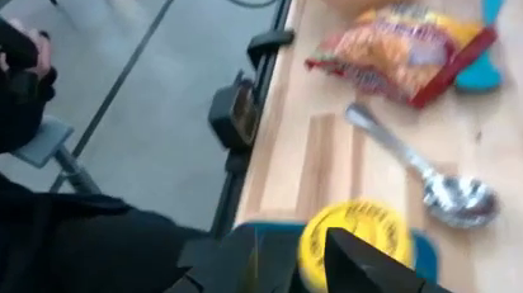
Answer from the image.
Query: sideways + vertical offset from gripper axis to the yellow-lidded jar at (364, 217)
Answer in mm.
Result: right 39 mm, down 28 mm
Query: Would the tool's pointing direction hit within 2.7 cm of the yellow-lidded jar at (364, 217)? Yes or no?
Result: no
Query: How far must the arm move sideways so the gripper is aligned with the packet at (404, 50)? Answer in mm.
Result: right 117 mm
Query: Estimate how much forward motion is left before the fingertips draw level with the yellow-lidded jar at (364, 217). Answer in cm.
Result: 7.1 cm
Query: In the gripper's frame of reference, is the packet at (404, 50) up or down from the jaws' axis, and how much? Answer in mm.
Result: up 31 mm
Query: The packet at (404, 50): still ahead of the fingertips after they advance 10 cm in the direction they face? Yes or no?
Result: yes
